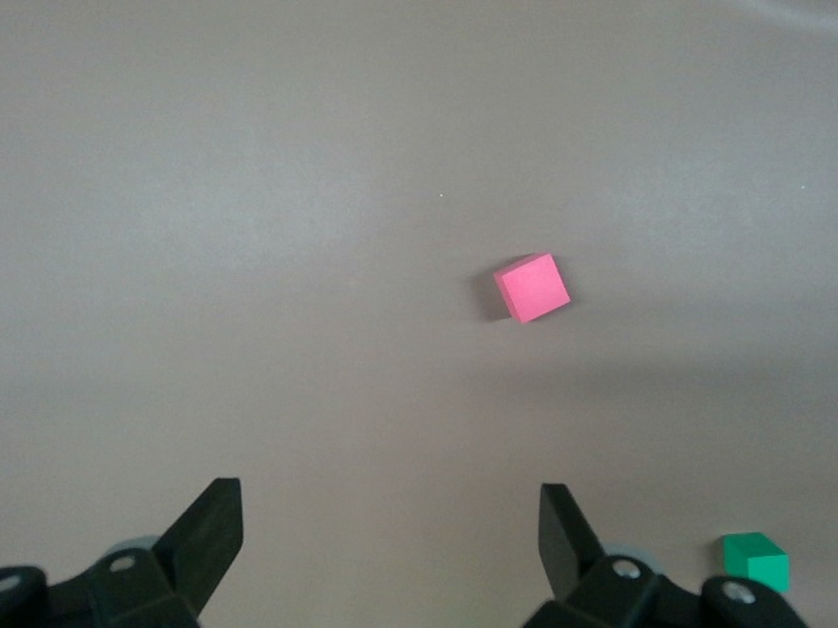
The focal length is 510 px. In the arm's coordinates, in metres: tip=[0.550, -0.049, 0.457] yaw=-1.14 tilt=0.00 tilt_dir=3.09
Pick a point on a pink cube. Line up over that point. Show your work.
Pink cube: pixel (530, 284)
Spot straight below the gripper: (416, 336)
Error right in the picture: about 0.128 m
Error up in the picture: about 0.062 m
Picture right, in the arm's axes = (cos(yaw), sin(yaw)) = (cos(-1.14), sin(-1.14)) = (0.418, -0.909)
Picture up, in the arm's axes = (-sin(yaw), cos(yaw)) = (0.909, 0.418)
Move = error right * picture right + error up * picture up = 0.128 * (0.418, -0.909) + 0.062 * (0.909, 0.418) = (0.110, -0.090) m
New position = tip + move = (0.550, -0.049) + (0.110, -0.090) = (0.660, -0.139) m
Length of the move = sqrt(0.110^2 + (-0.090)^2) = 0.142 m
Lined up before the move (within 0.02 m)? 0.142 >= 0.02, so no
